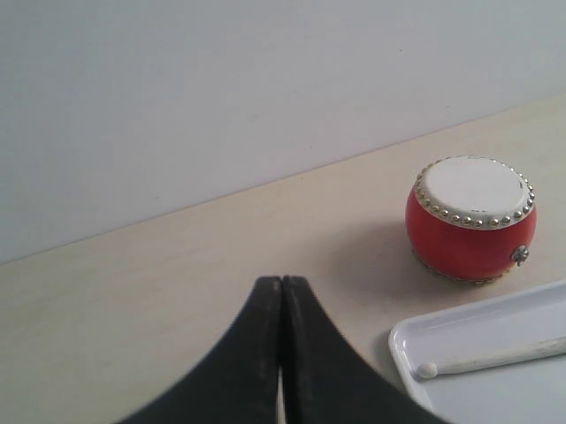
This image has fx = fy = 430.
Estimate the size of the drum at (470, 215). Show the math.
Real span ≈ 14.5 cm
Edge pixels: (461, 279), (479, 157)
Span in pixels = √((479 - 461)² + (279 - 157)²) = 123 px
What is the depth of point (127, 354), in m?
0.50
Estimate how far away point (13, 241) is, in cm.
63.3
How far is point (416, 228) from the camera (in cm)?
50.3
